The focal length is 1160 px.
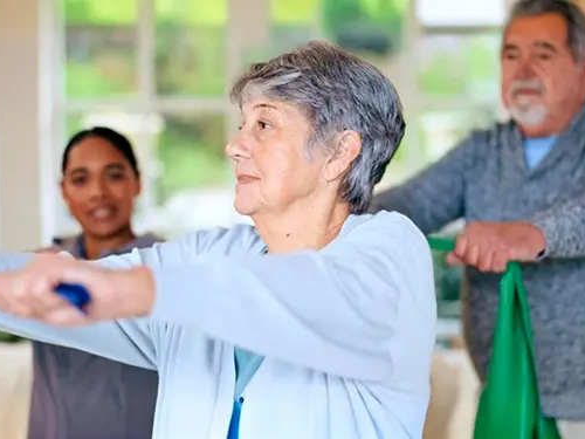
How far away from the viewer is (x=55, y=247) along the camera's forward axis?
2329 millimetres

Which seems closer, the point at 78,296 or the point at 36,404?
the point at 78,296

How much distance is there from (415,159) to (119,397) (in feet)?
6.16

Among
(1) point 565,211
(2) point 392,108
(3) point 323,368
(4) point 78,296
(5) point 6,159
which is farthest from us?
(5) point 6,159

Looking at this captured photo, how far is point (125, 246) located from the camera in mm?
2297

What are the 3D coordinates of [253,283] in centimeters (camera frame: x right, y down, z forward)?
(-4, 6, 106)

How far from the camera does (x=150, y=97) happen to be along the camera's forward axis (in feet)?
12.5

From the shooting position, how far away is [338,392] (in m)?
1.26

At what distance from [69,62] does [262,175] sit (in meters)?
2.64

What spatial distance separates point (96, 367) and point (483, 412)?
71 centimetres

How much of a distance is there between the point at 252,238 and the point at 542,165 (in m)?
0.87

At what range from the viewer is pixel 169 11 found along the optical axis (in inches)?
150

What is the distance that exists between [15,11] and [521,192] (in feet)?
6.84

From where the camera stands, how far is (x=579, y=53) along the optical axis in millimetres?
2231

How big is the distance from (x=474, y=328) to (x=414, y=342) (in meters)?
1.02

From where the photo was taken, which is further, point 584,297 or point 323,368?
point 584,297

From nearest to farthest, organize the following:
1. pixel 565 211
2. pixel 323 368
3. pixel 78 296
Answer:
pixel 78 296
pixel 323 368
pixel 565 211

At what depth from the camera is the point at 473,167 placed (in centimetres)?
229

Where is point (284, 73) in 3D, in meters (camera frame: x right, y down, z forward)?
(-0.01, -0.17, 1.33)

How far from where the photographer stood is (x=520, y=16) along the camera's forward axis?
2.27 metres

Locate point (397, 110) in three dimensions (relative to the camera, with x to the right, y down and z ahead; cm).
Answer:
(13, -13, 139)

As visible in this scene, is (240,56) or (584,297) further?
(240,56)

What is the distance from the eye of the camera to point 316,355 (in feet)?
3.66
